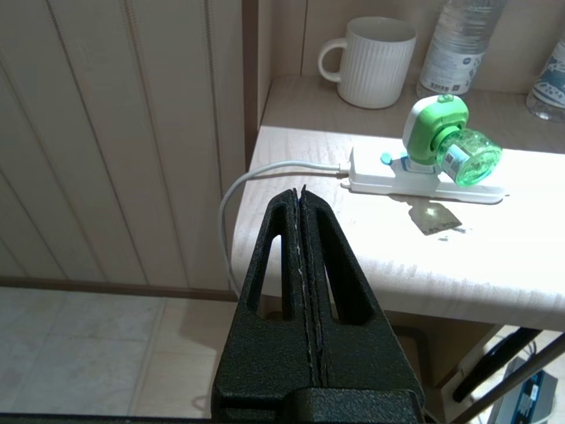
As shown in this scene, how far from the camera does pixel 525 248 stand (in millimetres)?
398

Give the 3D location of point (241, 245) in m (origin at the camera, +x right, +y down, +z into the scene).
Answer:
(-0.041, 0.032, 0.373)

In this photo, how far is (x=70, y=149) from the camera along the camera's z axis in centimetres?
79.0

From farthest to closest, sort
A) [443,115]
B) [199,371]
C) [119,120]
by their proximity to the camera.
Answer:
[199,371]
[119,120]
[443,115]

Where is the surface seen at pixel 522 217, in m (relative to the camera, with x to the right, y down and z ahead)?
(0.264, 0.006, 0.428)

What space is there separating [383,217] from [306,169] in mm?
107

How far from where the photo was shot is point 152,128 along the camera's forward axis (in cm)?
73.3

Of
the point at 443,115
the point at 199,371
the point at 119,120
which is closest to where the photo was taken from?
the point at 443,115

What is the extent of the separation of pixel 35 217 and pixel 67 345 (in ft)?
1.236

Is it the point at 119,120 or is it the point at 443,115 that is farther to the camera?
the point at 119,120

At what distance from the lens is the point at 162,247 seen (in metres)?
1.007

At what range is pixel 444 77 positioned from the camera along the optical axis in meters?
0.536

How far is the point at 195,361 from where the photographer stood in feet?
3.375

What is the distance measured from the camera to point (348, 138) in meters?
0.510

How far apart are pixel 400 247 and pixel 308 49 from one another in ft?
1.180

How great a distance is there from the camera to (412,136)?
363mm

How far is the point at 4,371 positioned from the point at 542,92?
134.9 cm

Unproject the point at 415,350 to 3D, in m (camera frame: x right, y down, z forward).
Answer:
(0.363, 0.379, 1.054)

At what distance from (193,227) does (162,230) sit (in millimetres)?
88

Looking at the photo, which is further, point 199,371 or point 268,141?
point 199,371

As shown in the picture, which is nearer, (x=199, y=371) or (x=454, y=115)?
(x=454, y=115)

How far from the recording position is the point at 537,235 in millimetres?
411

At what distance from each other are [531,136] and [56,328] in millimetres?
1227
